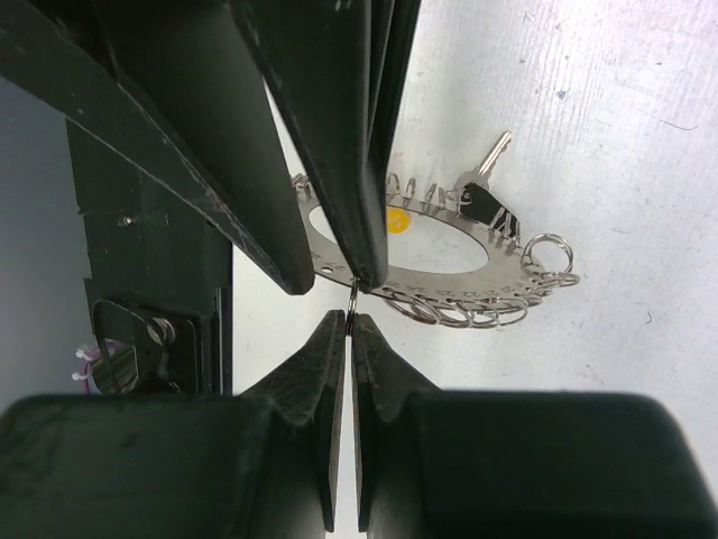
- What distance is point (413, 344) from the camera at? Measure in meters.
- around 0.355 meters
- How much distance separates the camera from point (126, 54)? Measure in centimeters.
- around 6.7 centimeters
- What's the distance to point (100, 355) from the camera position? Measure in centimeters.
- around 45.7 centimeters
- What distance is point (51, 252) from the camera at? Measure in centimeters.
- around 42.7 centimeters
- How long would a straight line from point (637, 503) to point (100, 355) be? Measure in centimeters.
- around 52.0 centimeters
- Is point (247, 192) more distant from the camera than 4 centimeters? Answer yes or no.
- yes
